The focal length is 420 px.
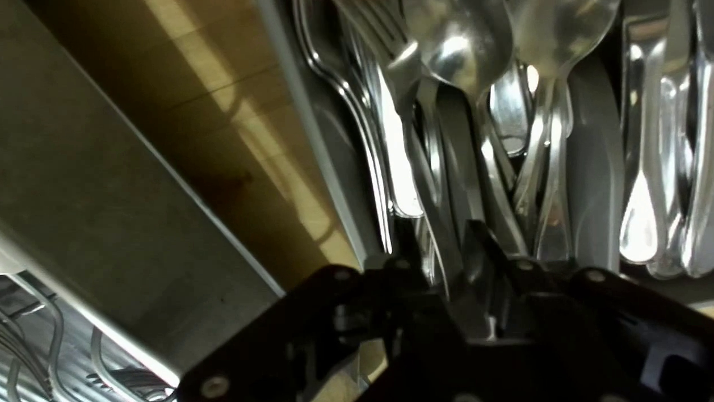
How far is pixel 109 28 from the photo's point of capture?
7.54 inches

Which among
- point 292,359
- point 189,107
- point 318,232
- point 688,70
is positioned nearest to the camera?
point 292,359

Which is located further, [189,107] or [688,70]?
[189,107]

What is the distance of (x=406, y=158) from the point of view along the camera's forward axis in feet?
0.653

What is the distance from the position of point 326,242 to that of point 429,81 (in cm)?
11.8

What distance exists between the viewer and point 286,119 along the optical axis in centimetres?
21.3

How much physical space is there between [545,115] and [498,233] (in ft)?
0.217

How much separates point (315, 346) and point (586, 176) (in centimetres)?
15.7

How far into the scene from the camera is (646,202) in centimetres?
19.4

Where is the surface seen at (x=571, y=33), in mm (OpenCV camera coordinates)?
(80, -63, 155)

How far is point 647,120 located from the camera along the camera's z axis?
17.6 cm

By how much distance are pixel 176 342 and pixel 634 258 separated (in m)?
0.215

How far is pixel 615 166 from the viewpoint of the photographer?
0.596ft

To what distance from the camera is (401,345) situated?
96mm

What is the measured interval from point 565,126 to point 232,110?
0.524 feet

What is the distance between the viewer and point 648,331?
0.332 feet

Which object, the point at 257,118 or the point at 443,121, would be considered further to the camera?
the point at 257,118

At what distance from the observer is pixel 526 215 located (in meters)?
0.219

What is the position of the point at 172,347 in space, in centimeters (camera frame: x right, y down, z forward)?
(-6.1, 4.8, 13.9)

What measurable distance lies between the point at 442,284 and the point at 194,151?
0.518 feet

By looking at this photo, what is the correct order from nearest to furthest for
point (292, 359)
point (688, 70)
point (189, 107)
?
point (292, 359) < point (688, 70) < point (189, 107)

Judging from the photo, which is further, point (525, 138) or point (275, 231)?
point (275, 231)

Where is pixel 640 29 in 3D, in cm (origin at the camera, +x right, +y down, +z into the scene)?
(11.0, -6.6, 16.0)
